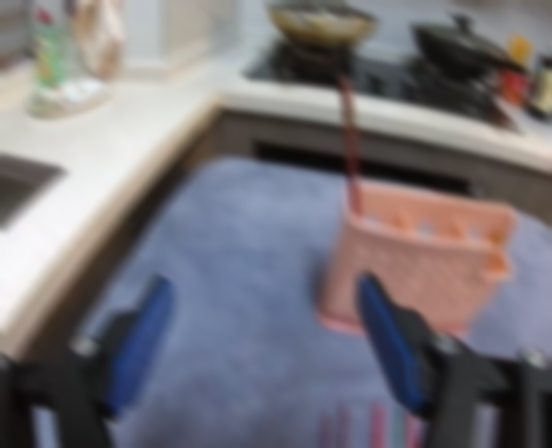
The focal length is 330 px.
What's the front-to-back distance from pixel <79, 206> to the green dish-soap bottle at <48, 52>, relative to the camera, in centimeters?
27.9
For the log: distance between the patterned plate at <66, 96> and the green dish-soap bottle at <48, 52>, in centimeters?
19.8
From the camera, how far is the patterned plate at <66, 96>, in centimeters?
61.9
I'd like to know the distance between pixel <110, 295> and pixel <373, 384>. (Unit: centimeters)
30.0
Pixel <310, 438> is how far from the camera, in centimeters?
25.3
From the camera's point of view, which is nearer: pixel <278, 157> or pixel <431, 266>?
pixel <431, 266>
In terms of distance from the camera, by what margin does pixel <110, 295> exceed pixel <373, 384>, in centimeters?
4.8
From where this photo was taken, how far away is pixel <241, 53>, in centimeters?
97.0
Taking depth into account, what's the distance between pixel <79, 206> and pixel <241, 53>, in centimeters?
81.4
